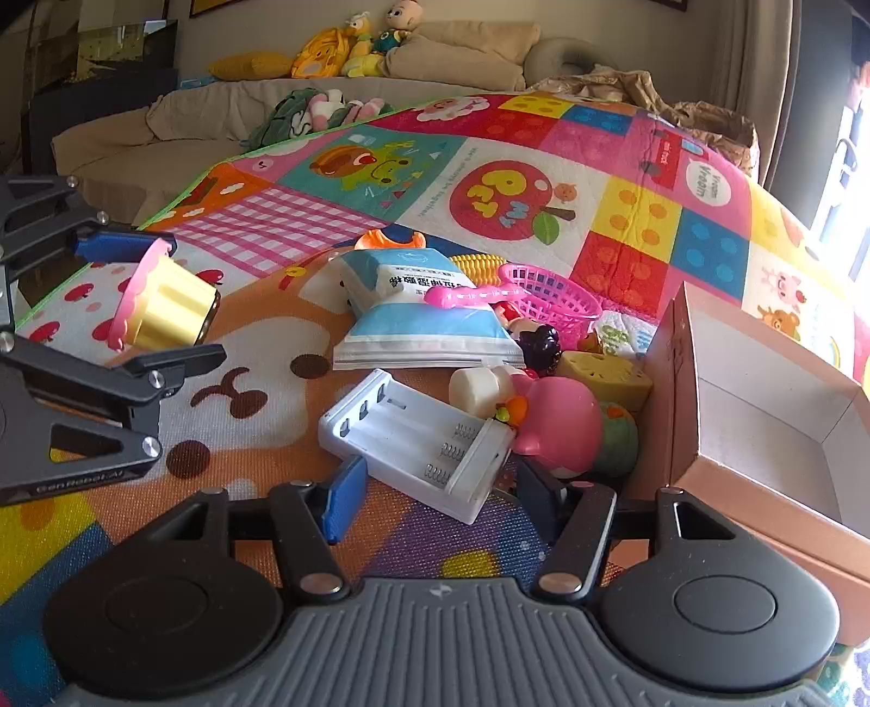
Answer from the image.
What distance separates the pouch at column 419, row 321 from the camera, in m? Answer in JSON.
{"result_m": 0.210}
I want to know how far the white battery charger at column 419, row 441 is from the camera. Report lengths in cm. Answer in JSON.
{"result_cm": 17.6}
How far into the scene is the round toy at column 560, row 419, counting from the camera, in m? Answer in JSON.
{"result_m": 0.170}
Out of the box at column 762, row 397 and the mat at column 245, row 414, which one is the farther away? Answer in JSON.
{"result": "box"}
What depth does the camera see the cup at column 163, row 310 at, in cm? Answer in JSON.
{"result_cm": 14.4}
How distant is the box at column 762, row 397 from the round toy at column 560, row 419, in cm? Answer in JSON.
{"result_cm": 22.6}
